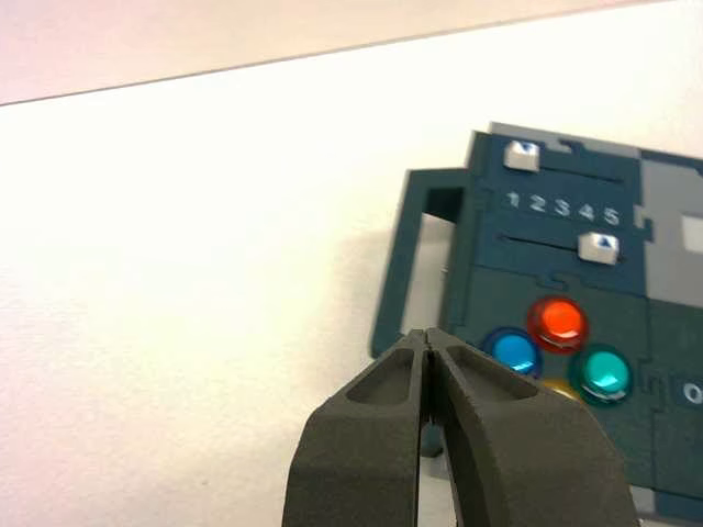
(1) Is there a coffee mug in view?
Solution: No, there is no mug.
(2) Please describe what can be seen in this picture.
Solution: A dark gripper is in front of a dark task board with a handle, two sliders, the numbers 1 to 5 and coloured round buttons.
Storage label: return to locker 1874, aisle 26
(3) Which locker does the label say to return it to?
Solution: Locker 1874
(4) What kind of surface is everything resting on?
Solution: It is all resting on a plain, pale surface.
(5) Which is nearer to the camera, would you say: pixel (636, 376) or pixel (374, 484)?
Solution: pixel (374, 484)
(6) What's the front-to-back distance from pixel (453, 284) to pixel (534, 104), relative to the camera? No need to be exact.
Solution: 15 cm
